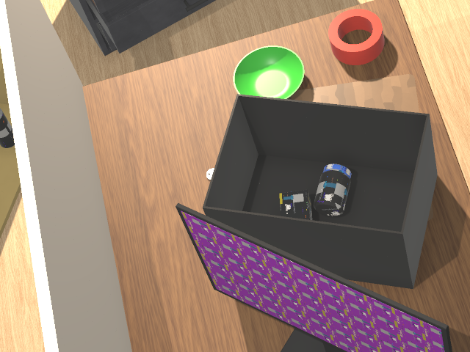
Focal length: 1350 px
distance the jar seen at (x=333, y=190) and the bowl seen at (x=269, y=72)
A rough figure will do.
0.4 meters

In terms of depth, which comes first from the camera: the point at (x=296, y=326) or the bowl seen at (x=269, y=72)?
the point at (x=296, y=326)

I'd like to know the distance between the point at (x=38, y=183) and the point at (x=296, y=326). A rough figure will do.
0.6 meters

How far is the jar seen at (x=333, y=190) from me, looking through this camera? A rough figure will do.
2.7 meters

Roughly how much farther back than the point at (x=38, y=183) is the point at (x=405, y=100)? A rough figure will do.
0.6 meters

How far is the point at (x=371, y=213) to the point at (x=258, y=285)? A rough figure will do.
0.4 meters

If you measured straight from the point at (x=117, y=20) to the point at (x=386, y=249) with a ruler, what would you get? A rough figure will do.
1.3 meters

